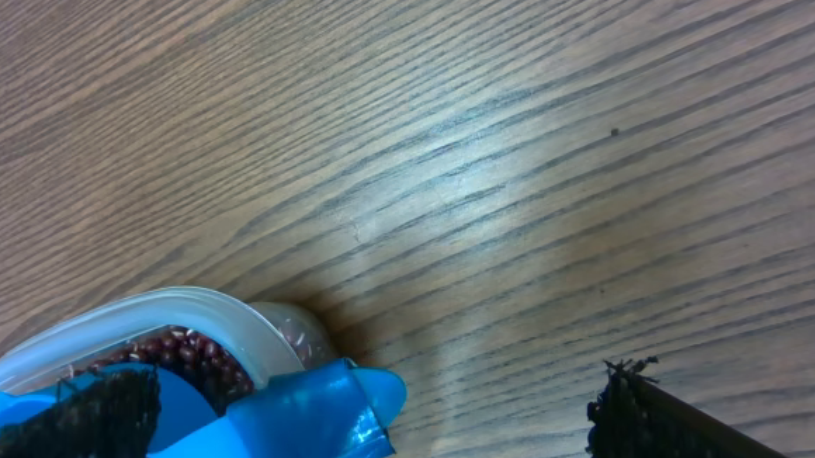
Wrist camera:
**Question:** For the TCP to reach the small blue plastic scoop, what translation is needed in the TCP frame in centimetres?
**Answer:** left: 2, then down: 2, then forward: 1

